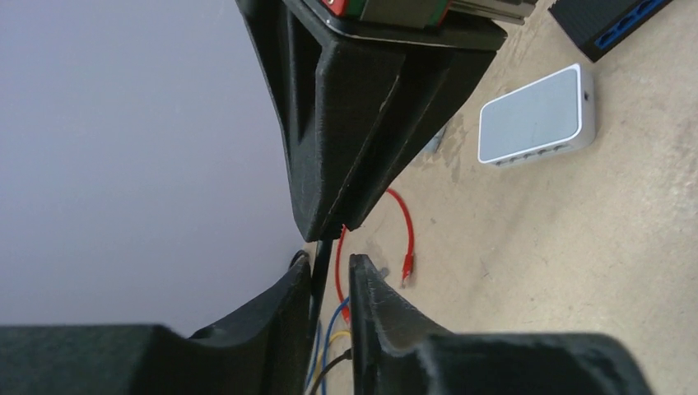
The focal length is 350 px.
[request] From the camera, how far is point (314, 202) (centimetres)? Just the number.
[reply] 11.9
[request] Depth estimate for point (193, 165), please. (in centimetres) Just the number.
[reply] 62.7
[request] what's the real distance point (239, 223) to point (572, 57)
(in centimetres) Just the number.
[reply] 59.7
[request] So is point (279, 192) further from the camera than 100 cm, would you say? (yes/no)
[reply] no
